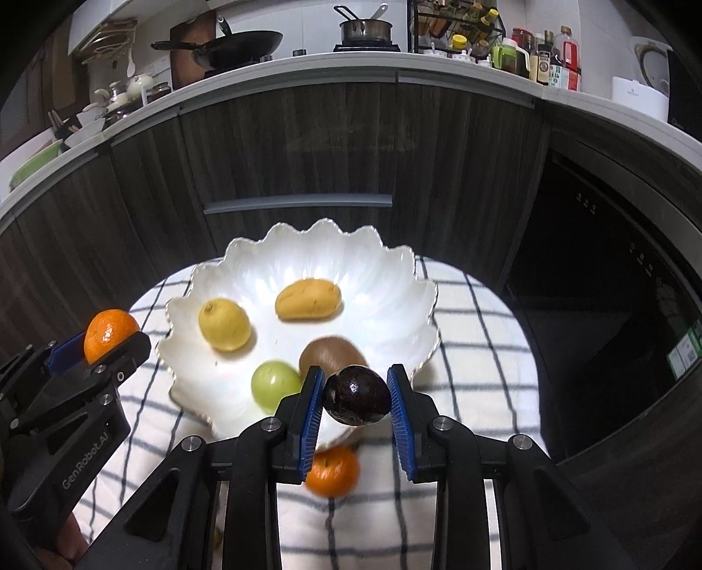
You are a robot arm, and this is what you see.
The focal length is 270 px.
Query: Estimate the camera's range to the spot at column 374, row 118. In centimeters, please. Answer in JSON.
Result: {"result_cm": 53.9}
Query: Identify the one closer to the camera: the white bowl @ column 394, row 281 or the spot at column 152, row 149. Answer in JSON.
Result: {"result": "white bowl @ column 394, row 281"}
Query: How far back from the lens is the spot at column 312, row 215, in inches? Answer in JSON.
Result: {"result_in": 29.3}
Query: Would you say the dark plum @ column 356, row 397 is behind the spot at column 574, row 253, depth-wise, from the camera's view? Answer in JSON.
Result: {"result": false}
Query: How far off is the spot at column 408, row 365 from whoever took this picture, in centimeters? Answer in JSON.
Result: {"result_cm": 22.5}
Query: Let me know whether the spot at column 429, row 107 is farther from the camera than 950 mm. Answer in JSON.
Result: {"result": false}
